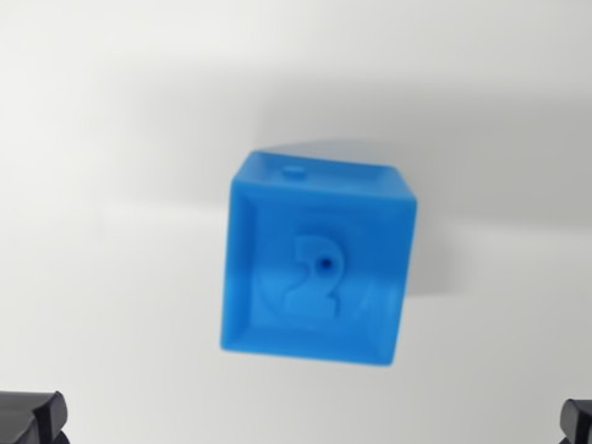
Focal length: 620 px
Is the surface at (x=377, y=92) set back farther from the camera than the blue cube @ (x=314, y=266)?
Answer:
Yes
